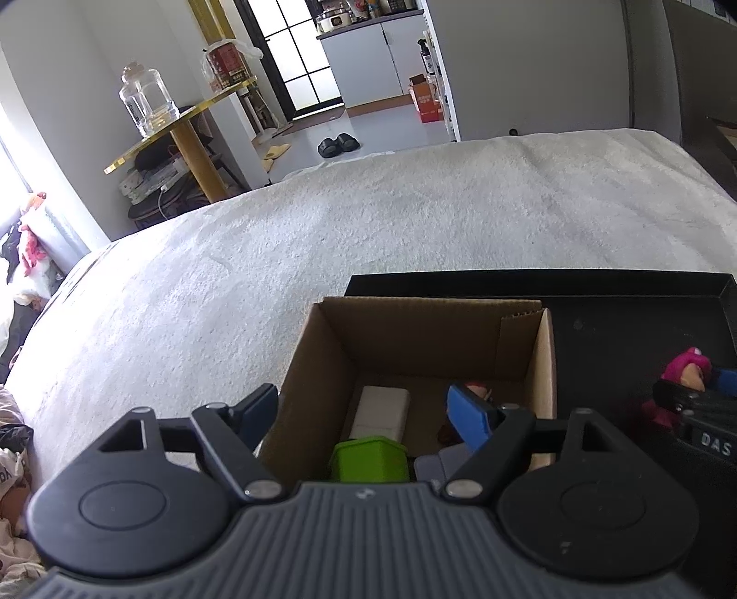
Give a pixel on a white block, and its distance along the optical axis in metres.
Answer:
(383, 410), 0.240 metres

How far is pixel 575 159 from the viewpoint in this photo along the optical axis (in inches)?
17.51

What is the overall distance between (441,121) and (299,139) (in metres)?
1.160

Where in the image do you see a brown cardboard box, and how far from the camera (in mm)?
[548, 369], 154 mm

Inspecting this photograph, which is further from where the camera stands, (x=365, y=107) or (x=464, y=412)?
(x=365, y=107)

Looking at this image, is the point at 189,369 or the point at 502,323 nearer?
the point at 502,323

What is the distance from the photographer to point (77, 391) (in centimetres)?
44.1

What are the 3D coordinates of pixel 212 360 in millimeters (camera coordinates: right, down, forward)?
(-181, 64, 377)

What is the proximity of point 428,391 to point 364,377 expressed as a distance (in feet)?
0.184

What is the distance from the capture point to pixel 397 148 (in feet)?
5.798

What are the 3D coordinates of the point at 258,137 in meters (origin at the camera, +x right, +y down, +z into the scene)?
(-0.962, -1.547, 2.756)

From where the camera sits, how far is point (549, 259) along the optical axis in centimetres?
33.4

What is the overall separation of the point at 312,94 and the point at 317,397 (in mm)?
3304

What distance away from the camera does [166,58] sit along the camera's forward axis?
1.138 meters

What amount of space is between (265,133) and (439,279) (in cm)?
313.4

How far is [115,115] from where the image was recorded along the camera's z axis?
120.4cm

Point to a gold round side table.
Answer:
(180, 125)

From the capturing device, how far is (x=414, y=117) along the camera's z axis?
2066 mm

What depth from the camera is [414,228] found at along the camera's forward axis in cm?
44.7

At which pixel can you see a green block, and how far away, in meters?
(369, 461), 0.193 meters
